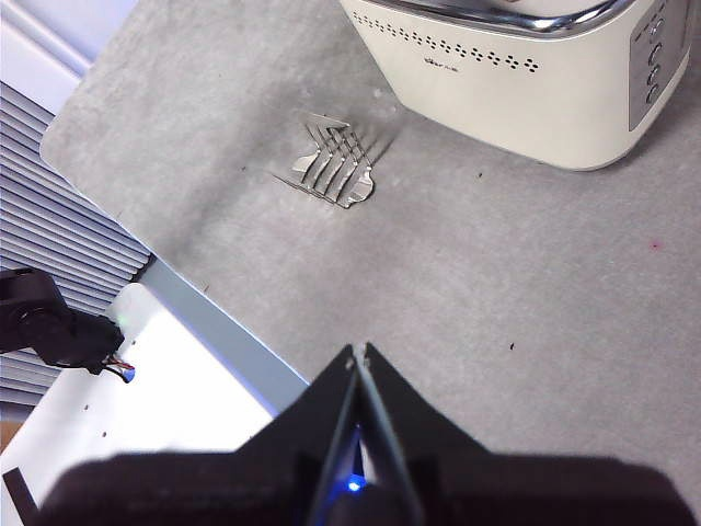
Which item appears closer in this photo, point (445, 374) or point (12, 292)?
point (445, 374)

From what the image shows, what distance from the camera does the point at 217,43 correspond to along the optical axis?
726mm

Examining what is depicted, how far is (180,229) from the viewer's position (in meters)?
0.621

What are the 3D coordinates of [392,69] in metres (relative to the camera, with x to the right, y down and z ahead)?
(0.030, -0.172, 0.445)

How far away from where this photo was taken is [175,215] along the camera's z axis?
63.4cm

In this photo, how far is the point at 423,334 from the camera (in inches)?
17.09

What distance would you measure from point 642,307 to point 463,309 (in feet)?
0.437

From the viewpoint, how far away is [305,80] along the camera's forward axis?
616 mm

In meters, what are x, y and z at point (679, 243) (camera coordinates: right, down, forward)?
(0.239, -0.013, 0.371)

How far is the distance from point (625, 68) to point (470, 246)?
0.605 ft

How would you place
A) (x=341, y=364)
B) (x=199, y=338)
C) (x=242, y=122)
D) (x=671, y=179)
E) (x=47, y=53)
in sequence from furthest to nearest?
(x=47, y=53) → (x=242, y=122) → (x=199, y=338) → (x=671, y=179) → (x=341, y=364)

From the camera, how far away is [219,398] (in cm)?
51.4

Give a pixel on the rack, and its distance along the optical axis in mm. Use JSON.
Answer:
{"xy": [331, 162], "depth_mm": 548}

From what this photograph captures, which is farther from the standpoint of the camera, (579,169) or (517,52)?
(579,169)

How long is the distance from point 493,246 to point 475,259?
0.062 feet

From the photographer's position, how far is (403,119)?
0.527 m

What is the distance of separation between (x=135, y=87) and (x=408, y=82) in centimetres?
53.1

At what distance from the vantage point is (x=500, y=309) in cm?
41.2
